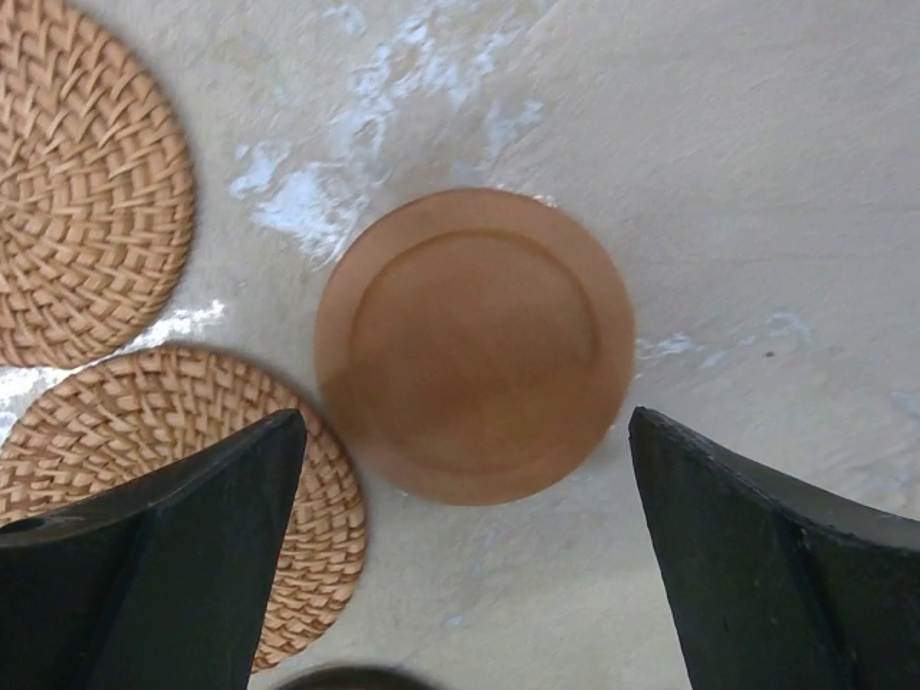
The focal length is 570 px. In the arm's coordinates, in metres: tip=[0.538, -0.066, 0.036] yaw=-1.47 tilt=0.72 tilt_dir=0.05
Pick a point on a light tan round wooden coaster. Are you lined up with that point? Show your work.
Light tan round wooden coaster: at (477, 329)
Spot straight below the gripper: (464, 408)
Error right in the picture ≈ 0.003 m
Error up in the picture ≈ 0.023 m
Picture right, in the arm's axes = (cos(yaw), sin(yaw)) = (cos(-1.47), sin(-1.47)) = (0.101, -0.995)
Picture up, in the arm's axes = (-sin(yaw), cos(yaw)) = (0.995, 0.101)
Move = error right × picture right + error up × picture up = 0.003 × (0.101, -0.995) + 0.023 × (0.995, 0.101) = (0.023, -0.001) m
Goal = tip + move = (0.538, -0.066) + (0.023, -0.001) = (0.561, -0.067) m
Distance to move = √(0.023² + (-0.001)²) = 0.023 m
Lined up (within 0.02 m)? 0.023 ≥ 0.02, so no
